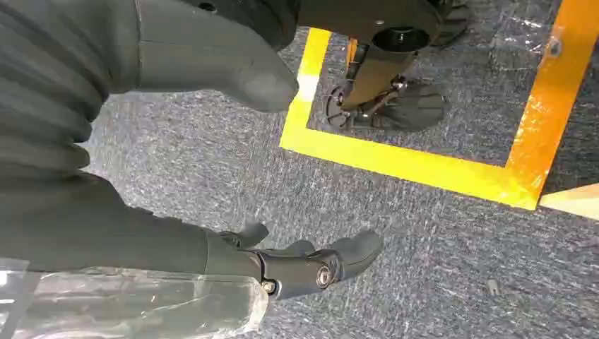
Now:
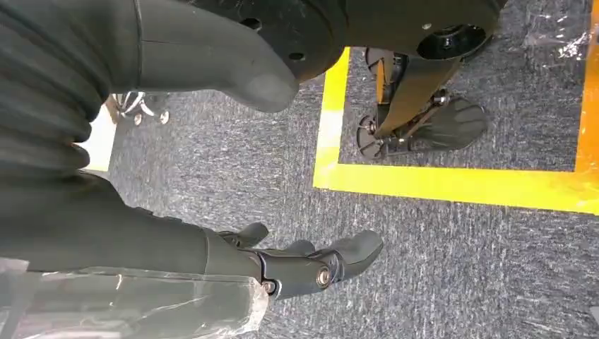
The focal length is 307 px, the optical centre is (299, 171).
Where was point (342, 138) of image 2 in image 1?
[314, 104]
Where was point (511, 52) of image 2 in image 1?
[478, 48]
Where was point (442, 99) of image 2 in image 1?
[400, 85]
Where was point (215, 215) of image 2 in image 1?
[182, 160]
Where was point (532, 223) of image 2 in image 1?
[461, 207]
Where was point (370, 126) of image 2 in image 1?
[339, 98]
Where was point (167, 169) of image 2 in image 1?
[137, 108]
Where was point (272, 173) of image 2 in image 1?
[242, 128]
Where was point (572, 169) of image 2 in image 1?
[503, 165]
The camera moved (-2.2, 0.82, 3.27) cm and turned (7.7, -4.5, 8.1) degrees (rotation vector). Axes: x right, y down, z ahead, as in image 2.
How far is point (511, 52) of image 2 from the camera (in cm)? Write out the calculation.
Same point in image 1: (478, 48)
Lens distortion: small
Corrected for the turn = (478, 48) rotated by (-7.7, 4.5, -8.1) degrees = (485, 64)
Parallax in x = 485 - 511 = -26 px
Pixels from centre = 485 - 299 = 186 px
Depth = (focal length * move right - pixels from centre * move ahead) / parallax = (307 * (-2.2) - 186 * 3.27) / (-26) = (-675.4 - 608.22) / (-26) = -1283.62 / (-26) = 49.4 cm
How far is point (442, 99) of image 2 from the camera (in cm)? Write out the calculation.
Same point in image 1: (400, 85)
Lens distortion: small
Corrected for the turn = (400, 85) rotated by (-7.7, 4.5, -8.1) degrees = (413, 111)
Parallax in x = 413 - 442 = -29 px
Pixels from centre = 413 - 299 = 114 px
Depth = (focal length * move right - pixels from centre * move ahead) / parallax = (307 * (-2.2) - 114 * 3.27) / (-29) = (-675.4 - 372.78) / (-29) = -1048.18 / (-29) = 36.1 cm
